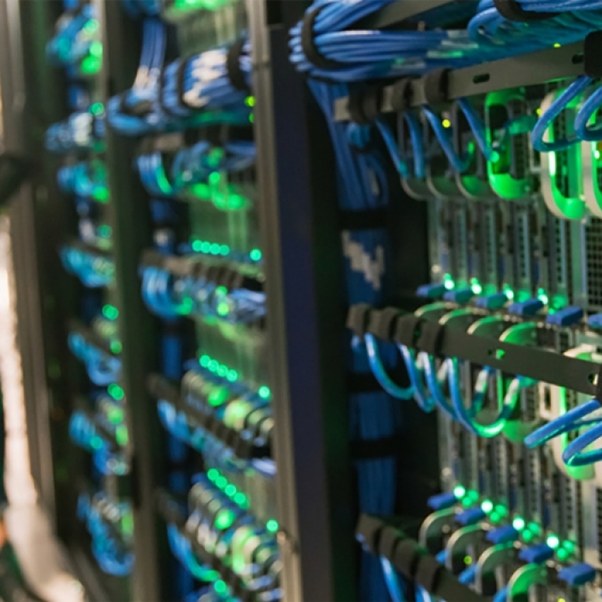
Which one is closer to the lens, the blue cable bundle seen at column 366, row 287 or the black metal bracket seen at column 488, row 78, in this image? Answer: the black metal bracket
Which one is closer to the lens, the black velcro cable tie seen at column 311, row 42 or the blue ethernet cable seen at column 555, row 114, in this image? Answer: the blue ethernet cable
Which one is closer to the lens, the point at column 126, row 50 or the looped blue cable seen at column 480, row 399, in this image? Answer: the looped blue cable seen at column 480, row 399
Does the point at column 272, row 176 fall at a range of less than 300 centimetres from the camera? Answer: yes
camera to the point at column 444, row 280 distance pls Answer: 105.4 centimetres
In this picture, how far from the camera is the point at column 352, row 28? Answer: 95.7 centimetres
